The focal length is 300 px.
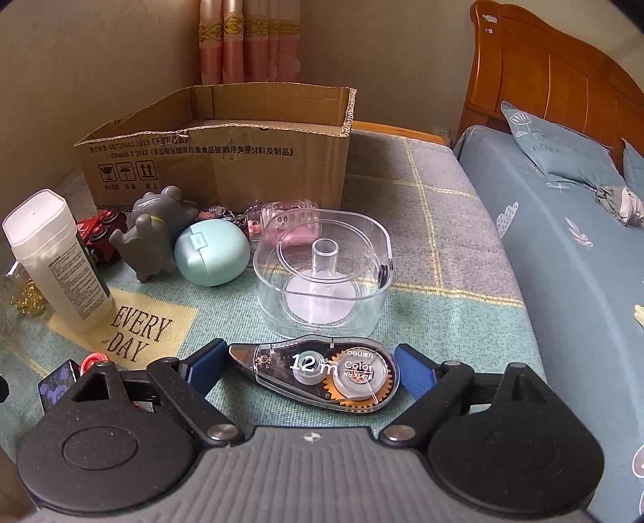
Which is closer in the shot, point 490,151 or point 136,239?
point 136,239

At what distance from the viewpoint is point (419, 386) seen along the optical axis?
11.0 centimetres

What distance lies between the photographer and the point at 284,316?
177 millimetres

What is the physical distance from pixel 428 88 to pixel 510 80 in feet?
1.278

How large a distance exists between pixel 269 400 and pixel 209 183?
172 mm

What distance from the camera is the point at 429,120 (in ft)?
3.914

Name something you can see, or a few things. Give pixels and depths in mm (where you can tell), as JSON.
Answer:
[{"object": "clear tape holder", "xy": [322, 274]}, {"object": "grey toy", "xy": [155, 229], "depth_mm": 174}, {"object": "patterned cloth", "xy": [443, 225], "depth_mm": 252}, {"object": "correction tape", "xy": [322, 372], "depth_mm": 125}, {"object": "mint egg-shaped case", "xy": [211, 252], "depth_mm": 183}]

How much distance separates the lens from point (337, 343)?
0.444 feet

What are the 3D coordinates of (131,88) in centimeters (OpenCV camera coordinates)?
(-35.2, -36.9, 42.4)

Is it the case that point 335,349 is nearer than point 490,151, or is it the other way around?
point 335,349

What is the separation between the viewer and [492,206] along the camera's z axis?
0.790 metres

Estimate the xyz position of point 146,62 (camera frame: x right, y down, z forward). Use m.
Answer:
(-0.342, -0.445, 0.434)

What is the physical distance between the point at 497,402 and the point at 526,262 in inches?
27.84

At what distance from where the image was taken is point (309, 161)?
20.2 centimetres

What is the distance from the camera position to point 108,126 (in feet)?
0.775

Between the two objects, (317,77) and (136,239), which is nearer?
(136,239)

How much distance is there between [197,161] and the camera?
0.210m

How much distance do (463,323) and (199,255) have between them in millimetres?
176
